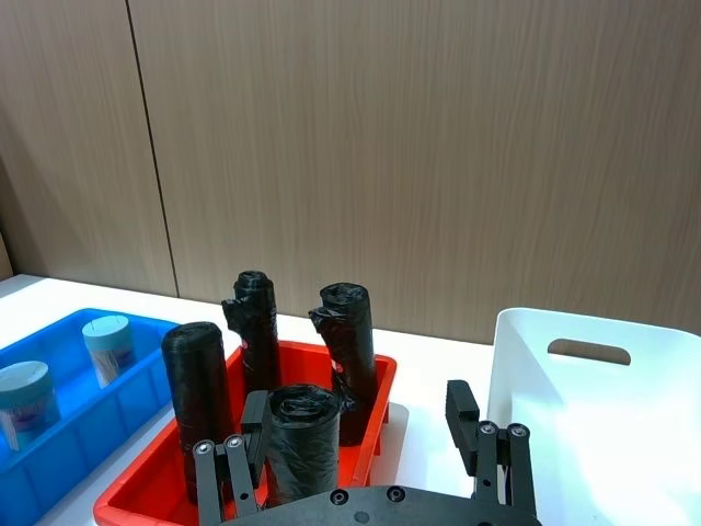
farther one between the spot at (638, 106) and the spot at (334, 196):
spot at (334, 196)
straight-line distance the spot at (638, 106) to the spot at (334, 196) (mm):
370
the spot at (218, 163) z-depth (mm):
643
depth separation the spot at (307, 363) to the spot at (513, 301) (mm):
99
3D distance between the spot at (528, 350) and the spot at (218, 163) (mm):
493
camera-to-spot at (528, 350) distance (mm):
474
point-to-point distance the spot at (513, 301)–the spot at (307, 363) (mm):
293
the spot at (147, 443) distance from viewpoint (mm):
443
